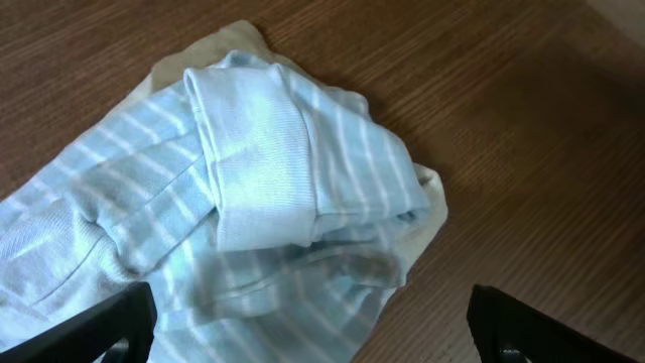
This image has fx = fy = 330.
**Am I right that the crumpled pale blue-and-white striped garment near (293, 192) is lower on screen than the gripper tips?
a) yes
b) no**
b

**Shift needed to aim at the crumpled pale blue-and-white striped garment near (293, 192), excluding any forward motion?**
9 millimetres left / 18 millimetres up.

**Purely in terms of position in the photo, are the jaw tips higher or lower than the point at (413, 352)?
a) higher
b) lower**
a

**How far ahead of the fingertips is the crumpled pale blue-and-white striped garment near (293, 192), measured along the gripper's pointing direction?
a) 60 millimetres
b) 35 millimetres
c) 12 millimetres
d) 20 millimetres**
b

